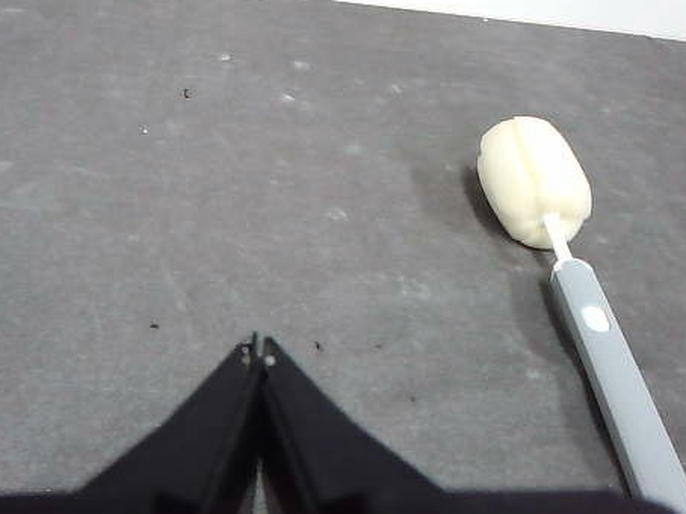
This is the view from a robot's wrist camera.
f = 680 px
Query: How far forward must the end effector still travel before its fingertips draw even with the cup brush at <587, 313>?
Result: Something like 6.5 inches.
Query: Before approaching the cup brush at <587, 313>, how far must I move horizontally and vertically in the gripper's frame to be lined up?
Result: It's 5.9 inches to the right and 3.1 inches down in the gripper's frame.
